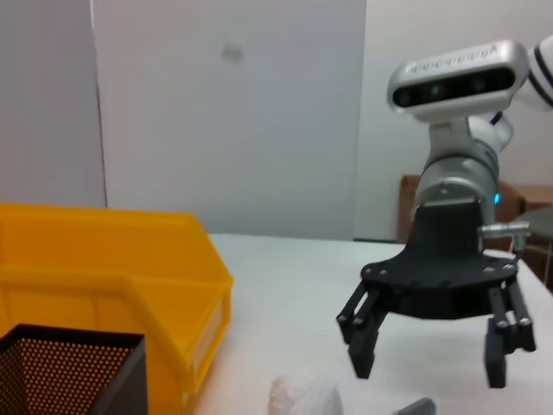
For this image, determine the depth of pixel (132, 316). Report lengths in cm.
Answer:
Approximately 33.3 centimetres.
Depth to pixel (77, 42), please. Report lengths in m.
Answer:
Approximately 0.715 metres.
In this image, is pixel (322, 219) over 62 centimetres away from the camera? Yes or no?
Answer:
Yes.
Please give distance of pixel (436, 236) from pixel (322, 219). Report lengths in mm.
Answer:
Approximately 511 millimetres.
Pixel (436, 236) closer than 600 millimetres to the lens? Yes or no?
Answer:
Yes.
